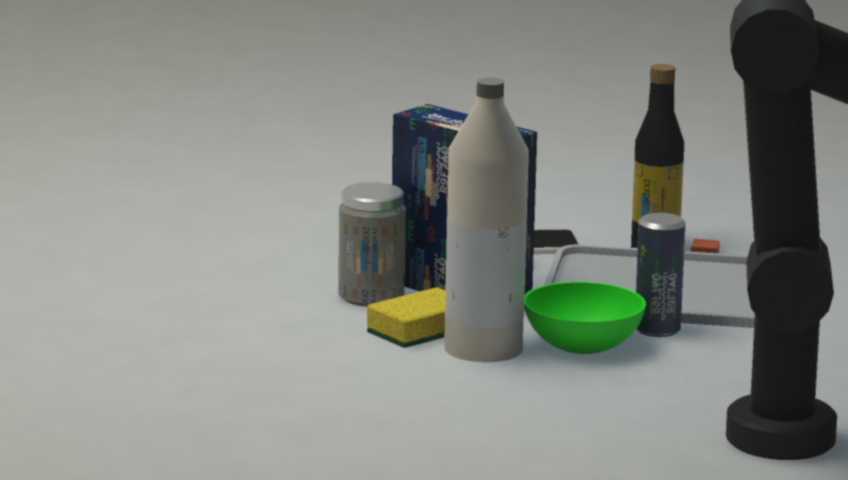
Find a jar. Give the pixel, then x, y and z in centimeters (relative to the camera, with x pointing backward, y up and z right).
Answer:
[371, 243], at (-397.9, -0.4, -6.0)

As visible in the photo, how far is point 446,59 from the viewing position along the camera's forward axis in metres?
5.05

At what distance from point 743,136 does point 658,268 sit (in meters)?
0.84

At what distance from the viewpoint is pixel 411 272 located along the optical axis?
406.5 cm

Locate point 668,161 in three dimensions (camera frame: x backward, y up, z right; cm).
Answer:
(-416.5, 9.4, 29.4)

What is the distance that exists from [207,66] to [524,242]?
4.147 feet

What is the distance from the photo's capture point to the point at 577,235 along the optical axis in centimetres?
427.8

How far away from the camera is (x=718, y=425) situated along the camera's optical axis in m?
3.67

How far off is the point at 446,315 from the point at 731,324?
1.133ft

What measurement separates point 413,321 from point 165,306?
1.023 feet

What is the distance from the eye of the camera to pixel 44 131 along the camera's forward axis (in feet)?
15.30

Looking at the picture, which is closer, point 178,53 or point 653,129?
point 653,129

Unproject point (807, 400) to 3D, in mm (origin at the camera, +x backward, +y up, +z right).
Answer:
(-3590, -166, 398)

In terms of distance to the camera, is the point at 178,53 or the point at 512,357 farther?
the point at 178,53

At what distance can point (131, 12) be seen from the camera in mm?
5278

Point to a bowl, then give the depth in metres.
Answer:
(583,315), 3.943 metres

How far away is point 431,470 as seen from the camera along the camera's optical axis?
3.53 meters

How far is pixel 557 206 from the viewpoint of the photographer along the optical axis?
14.399 ft

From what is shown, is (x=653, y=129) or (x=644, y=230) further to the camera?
(x=653, y=129)
